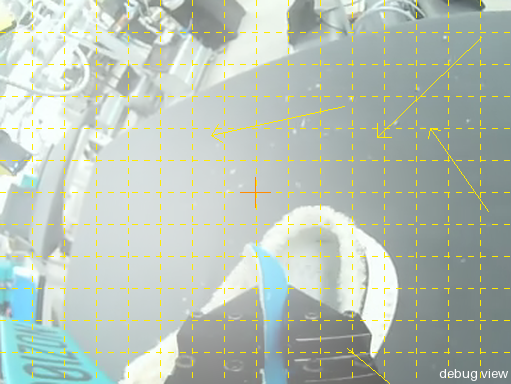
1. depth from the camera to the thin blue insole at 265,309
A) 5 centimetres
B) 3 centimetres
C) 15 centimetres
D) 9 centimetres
D
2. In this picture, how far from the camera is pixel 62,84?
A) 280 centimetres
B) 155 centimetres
A
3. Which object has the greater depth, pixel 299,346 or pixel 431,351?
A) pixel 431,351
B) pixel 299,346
A
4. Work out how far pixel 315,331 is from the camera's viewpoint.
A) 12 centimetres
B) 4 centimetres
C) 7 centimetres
C
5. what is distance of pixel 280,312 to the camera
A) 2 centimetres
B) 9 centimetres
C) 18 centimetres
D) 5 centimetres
B
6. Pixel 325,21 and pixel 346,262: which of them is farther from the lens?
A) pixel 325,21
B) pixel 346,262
A
